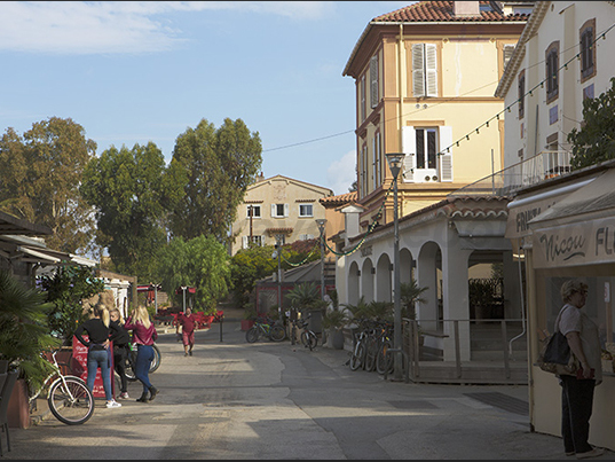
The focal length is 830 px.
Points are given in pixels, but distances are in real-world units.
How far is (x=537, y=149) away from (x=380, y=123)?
878cm

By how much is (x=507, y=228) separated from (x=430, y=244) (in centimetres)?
1090

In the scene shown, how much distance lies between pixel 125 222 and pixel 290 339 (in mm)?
25995

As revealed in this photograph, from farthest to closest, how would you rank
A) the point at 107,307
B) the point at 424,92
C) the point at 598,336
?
the point at 424,92 > the point at 107,307 > the point at 598,336

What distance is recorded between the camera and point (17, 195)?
55.6 meters

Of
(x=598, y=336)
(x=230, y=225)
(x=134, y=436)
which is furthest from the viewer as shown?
(x=230, y=225)

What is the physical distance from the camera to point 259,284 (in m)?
44.3

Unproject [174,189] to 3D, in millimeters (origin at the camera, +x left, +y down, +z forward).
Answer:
(9810, -3044, 61460)

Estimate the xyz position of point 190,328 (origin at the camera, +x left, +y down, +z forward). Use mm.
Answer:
(3879, 3232, 27640)

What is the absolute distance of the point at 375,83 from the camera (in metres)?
37.0

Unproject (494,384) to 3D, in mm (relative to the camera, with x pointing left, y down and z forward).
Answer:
(-3723, 3060, 16625)

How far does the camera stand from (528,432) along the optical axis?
385 inches

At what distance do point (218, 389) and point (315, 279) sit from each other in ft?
92.9

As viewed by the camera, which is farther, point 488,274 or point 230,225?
point 230,225

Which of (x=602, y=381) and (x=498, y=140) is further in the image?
(x=498, y=140)

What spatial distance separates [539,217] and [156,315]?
46.8 m

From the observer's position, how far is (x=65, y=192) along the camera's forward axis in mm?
56963

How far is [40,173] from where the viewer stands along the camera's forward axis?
55490mm

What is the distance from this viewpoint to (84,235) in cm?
5775

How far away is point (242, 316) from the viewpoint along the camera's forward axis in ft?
211

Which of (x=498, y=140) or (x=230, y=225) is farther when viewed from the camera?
(x=230, y=225)

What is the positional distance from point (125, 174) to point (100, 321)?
47699mm

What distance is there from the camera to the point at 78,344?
14.4m
